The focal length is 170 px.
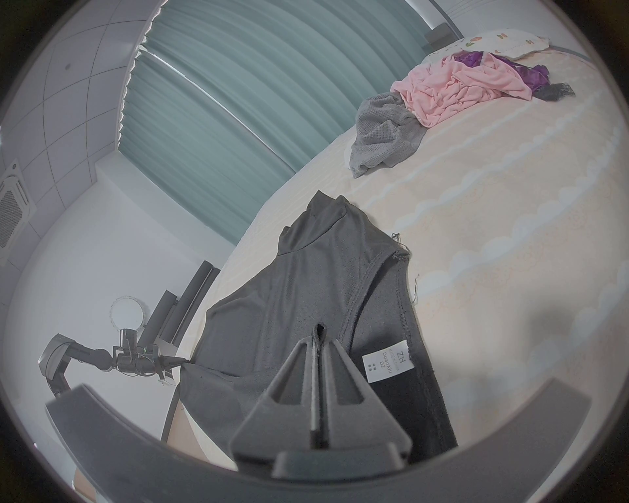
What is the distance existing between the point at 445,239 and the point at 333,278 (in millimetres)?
117

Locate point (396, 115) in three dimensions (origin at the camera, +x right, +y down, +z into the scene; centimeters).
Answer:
(14.5, -23.9, 23.1)

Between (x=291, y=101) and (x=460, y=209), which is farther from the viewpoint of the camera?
(x=291, y=101)

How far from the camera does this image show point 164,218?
186.2 cm

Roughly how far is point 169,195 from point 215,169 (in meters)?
1.030

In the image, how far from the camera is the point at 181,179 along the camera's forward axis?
5.824ft

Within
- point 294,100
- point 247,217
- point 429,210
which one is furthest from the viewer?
point 247,217

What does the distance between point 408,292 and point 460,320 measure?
0.043m

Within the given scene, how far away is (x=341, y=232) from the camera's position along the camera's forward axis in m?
0.225

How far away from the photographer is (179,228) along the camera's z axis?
1.980 metres

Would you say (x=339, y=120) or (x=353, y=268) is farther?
(x=339, y=120)

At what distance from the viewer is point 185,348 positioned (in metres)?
0.532

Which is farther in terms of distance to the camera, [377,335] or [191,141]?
[191,141]

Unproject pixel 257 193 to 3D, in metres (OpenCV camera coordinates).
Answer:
(-0.671, -0.677, 1.873)

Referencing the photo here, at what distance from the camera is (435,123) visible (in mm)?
230

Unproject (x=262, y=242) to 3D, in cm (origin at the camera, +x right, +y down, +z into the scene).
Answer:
(-17.1, -2.8, 55.1)

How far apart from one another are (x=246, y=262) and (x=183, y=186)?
2.200 metres

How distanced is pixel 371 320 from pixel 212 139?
2121 millimetres

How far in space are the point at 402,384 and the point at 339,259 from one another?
0.459 ft

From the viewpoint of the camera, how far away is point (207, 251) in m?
2.251

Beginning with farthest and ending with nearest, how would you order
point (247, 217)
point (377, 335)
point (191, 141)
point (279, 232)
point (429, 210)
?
1. point (247, 217)
2. point (191, 141)
3. point (279, 232)
4. point (429, 210)
5. point (377, 335)

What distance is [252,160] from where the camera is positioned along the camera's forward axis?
1.572 meters

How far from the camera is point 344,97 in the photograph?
1.036 meters
